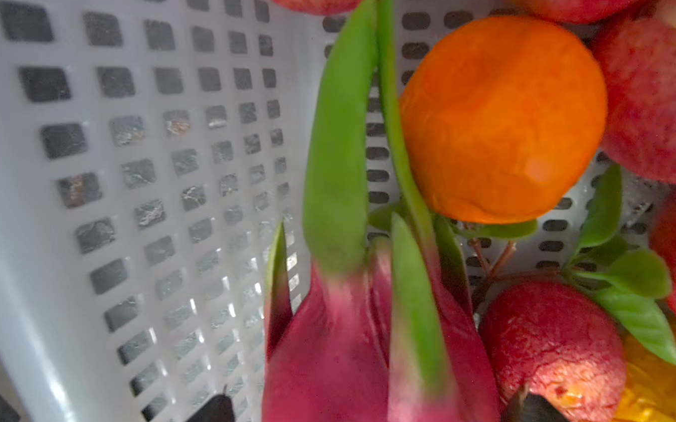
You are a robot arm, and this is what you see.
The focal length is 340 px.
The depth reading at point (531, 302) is 124 millimetres.
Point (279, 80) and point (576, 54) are 100 millimetres apart.
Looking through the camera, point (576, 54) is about 79 millimetres away.
